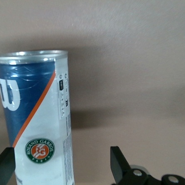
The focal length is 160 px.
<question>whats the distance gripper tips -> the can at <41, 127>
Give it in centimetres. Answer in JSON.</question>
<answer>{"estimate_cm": 3.1}</answer>
